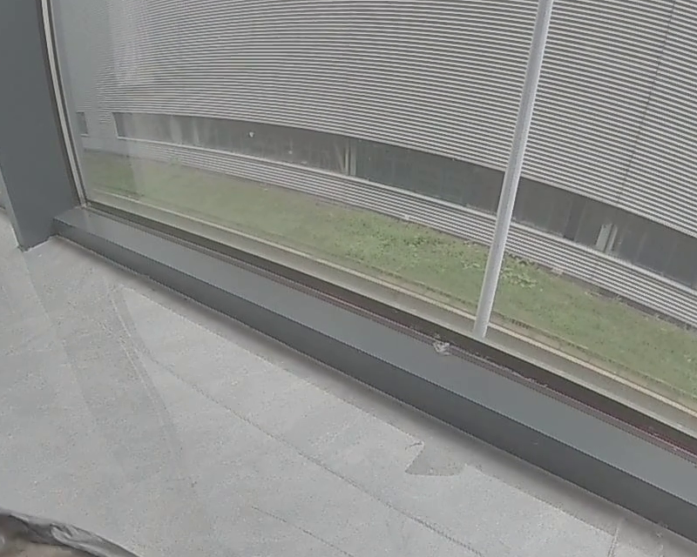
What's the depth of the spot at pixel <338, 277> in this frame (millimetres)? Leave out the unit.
600
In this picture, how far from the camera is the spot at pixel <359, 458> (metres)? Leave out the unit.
0.424
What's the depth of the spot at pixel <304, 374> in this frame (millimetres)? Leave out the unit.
535
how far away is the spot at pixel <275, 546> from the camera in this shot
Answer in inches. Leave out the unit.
13.4
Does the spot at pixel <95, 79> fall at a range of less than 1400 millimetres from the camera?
Yes.
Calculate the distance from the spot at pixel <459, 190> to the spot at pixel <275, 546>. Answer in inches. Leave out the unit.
14.9
